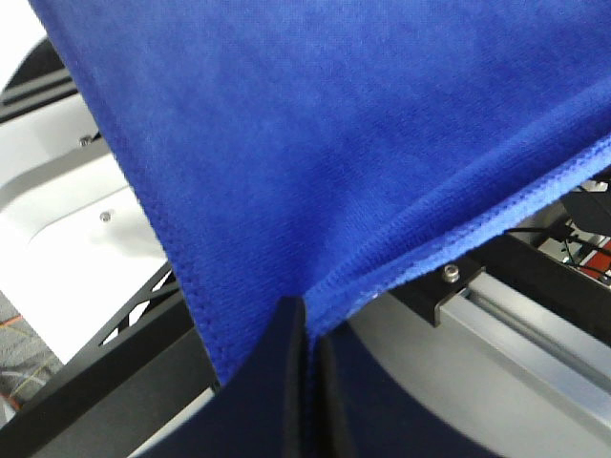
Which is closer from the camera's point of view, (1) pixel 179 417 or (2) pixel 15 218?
(1) pixel 179 417

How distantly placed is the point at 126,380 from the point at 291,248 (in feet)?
0.663

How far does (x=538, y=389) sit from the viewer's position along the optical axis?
0.824 feet

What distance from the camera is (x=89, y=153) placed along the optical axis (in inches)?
17.59

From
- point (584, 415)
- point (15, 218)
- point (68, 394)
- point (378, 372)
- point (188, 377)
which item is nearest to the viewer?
point (378, 372)

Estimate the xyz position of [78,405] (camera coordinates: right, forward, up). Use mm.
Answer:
(-126, 267, -111)

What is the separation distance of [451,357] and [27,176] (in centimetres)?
39.5

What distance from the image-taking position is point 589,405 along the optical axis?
9.10 inches

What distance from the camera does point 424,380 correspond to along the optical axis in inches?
13.03

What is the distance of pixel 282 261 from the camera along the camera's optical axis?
130 millimetres

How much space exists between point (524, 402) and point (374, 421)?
23.8 cm

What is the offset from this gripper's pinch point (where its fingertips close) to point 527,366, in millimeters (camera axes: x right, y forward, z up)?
(118, 131, -52)

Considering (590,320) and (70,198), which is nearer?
(590,320)

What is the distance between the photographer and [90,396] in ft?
0.892

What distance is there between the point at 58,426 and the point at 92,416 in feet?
0.057

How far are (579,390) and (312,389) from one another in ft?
0.666

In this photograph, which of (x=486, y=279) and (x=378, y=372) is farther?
(x=486, y=279)

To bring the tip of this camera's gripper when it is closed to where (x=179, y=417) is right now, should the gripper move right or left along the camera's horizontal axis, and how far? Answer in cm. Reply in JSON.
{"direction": "left", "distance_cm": 8.6}

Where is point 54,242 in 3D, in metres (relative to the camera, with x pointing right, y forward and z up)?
(-0.225, 0.431, -0.032)

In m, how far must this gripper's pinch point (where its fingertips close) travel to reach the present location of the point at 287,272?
0.017

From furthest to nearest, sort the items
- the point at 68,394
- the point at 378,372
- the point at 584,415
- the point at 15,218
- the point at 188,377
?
the point at 15,218, the point at 188,377, the point at 68,394, the point at 584,415, the point at 378,372

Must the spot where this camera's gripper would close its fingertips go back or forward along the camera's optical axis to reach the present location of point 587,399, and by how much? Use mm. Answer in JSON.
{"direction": "forward", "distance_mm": 113}

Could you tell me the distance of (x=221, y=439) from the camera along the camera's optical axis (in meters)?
0.062

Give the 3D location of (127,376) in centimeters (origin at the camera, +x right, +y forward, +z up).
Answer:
(-10.5, 28.4, -10.1)

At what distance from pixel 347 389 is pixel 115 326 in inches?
12.06

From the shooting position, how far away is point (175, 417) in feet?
1.072

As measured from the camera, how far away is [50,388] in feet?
0.910
